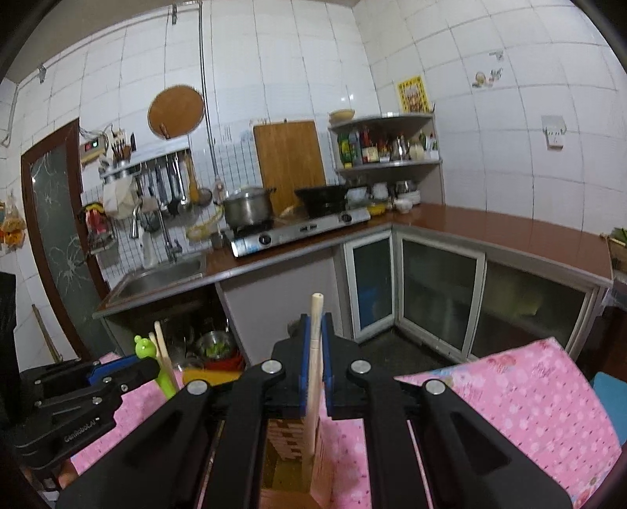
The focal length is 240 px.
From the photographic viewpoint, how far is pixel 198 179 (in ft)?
4.181

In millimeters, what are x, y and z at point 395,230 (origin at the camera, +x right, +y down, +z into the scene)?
(424, -143, 1216)

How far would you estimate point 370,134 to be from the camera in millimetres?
1459

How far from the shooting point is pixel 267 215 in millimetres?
1146

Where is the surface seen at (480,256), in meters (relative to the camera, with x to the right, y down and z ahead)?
(0.642, -0.004, 0.774)

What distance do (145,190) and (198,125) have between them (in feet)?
1.655

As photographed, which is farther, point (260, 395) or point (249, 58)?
point (249, 58)

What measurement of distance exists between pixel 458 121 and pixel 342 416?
1661 mm

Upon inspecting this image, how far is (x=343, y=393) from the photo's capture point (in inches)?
2.65

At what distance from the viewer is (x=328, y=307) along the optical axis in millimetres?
1271

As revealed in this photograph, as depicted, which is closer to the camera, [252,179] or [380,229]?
[380,229]

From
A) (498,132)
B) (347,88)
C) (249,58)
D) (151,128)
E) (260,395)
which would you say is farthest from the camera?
(347,88)

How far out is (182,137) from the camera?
1.153 meters

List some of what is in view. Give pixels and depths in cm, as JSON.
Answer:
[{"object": "holder", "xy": [290, 439], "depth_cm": 19.4}, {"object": "green utensil", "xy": [147, 349], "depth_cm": 14.8}]

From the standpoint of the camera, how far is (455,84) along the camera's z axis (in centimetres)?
101.5

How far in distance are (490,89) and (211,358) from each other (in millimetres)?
2130

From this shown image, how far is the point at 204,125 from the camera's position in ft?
3.952

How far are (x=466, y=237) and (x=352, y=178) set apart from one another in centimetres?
103.8
